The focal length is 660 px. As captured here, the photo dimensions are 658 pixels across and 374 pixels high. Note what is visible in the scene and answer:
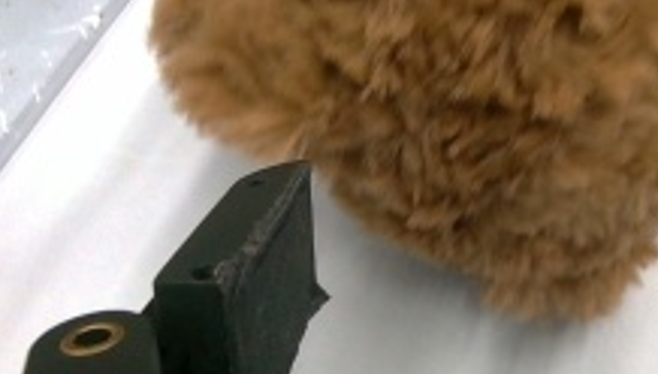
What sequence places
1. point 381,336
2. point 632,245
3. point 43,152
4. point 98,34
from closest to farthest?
1. point 632,245
2. point 381,336
3. point 43,152
4. point 98,34

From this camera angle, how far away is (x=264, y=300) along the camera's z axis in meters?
0.082

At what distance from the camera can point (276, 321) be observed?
8.6 cm

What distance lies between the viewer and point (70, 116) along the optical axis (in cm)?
25.7

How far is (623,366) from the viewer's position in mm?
175

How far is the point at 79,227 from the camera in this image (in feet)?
0.762

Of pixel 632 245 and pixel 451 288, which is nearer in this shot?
pixel 632 245

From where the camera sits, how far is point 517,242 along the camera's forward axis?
141 millimetres

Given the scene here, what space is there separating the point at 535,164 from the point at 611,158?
0.015m

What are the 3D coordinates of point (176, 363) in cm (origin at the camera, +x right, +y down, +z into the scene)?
(-1.6, 1.9, 7.3)

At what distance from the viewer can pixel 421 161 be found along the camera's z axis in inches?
5.14

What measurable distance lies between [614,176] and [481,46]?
1.50 inches

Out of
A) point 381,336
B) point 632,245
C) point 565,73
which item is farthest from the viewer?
point 381,336

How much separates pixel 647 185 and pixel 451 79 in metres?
0.047

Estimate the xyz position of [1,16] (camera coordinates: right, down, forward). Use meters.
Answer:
(-0.132, -0.070, 0.290)

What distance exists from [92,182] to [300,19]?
13.7 cm

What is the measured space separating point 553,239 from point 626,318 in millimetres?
63

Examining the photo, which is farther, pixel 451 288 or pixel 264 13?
pixel 451 288

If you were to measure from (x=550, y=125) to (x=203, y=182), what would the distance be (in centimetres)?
14.0

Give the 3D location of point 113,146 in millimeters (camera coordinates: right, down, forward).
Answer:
(-75, -15, 247)

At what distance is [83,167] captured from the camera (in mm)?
244

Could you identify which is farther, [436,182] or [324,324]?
[324,324]

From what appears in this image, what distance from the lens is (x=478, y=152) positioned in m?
0.127
